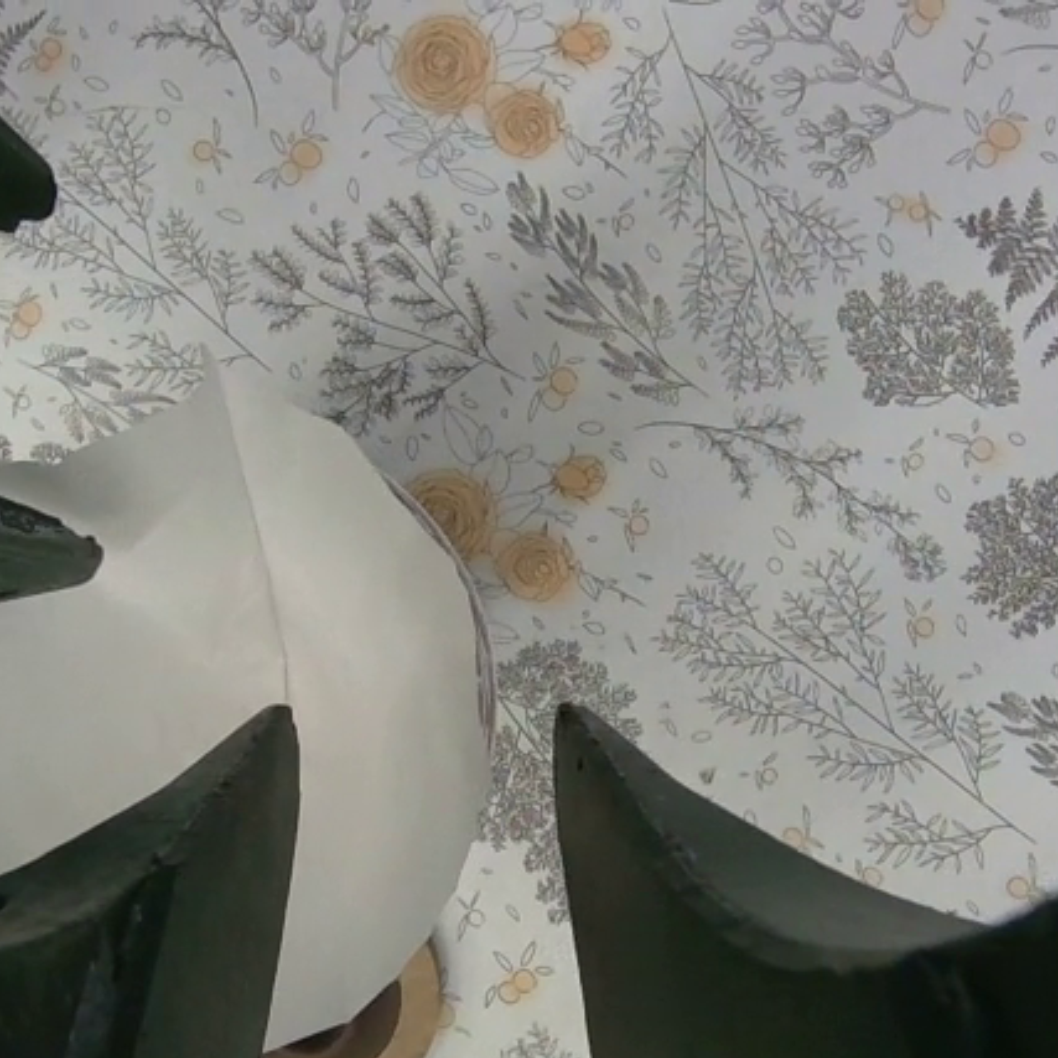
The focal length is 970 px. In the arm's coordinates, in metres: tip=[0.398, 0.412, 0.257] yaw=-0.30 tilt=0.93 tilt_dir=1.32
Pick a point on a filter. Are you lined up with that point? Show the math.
Filter: at (199, 670)
Going straight down, the gripper lands at: (428, 723)
Gap right in the picture ≈ -0.042 m
Gap up in the picture ≈ 0.009 m
Picture right, in the arm's axes = (cos(yaw), sin(yaw)) = (cos(-0.30), sin(-0.30)) = (0.955, -0.296)
Picture up, in the arm's axes = (-sin(yaw), cos(yaw)) = (0.296, 0.955)
Move = gap right × picture right + gap up × picture up = -0.042 × (0.955, -0.296) + 0.009 × (0.296, 0.955) = (-0.037, 0.021) m
Goal = tip + move = (0.398, 0.412) + (-0.037, 0.021) = (0.361, 0.433) m
Distance to move = √((-0.037)² + 0.021²) = 0.043 m
Lined up (within 0.02 m)? 0.043 ≥ 0.02, so no
